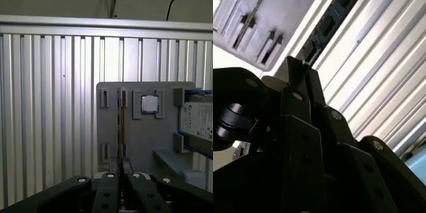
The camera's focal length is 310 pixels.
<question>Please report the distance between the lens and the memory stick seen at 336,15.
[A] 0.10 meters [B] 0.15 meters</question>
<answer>[B] 0.15 meters</answer>
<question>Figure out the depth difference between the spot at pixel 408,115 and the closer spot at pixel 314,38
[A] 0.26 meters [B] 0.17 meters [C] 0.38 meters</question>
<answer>[A] 0.26 meters</answer>
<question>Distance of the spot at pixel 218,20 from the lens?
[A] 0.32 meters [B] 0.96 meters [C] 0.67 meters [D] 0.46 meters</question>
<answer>[A] 0.32 meters</answer>
